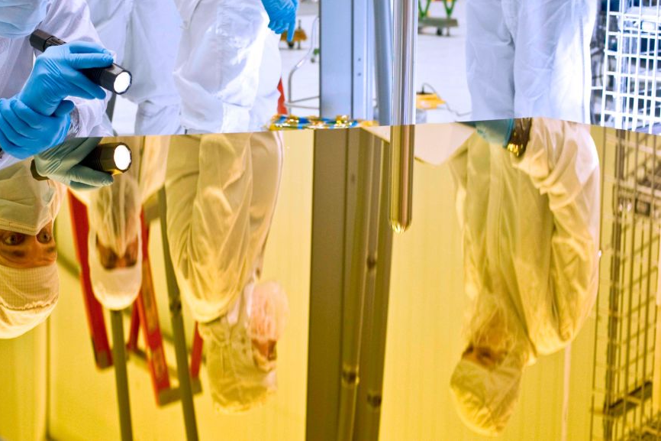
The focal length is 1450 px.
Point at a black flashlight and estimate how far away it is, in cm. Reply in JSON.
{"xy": [98, 75], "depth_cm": 239.0}
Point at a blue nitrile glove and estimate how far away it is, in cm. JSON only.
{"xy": [64, 76], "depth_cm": 235.1}
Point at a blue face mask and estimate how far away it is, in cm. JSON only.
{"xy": [14, 6], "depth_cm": 254.0}
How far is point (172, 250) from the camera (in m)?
1.790
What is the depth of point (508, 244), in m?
1.773
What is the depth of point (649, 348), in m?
1.590
